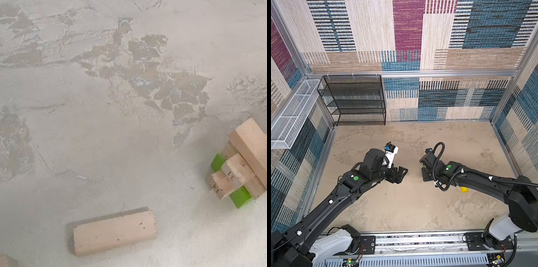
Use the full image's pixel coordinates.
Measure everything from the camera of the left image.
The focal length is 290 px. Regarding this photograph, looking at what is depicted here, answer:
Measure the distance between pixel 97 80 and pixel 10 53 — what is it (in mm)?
100

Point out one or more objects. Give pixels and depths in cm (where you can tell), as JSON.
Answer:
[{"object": "green block", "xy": [242, 197]}, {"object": "wood block tower", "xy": [246, 163], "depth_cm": 25.1}, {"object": "loose tan brick", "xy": [114, 231], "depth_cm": 29.6}]

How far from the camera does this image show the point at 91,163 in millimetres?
346

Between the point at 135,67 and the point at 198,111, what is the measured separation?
101 mm

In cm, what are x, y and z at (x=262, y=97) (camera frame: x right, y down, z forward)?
(18.7, -5.1, 40.2)

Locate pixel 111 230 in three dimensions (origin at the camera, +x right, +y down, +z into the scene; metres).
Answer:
(-0.018, 0.088, 0.297)

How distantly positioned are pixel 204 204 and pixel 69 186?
0.143 m

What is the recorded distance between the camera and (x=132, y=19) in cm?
45.6

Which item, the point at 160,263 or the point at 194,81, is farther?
the point at 194,81

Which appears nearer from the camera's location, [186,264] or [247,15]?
[186,264]

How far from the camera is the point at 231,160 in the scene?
0.830ft

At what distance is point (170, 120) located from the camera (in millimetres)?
377

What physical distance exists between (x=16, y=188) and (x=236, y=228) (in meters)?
0.228

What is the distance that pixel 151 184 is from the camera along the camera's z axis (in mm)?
335

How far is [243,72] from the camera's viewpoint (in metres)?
0.423

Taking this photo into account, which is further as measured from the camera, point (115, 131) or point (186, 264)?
point (115, 131)

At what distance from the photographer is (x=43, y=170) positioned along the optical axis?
0.341m

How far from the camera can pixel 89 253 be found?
0.297 m
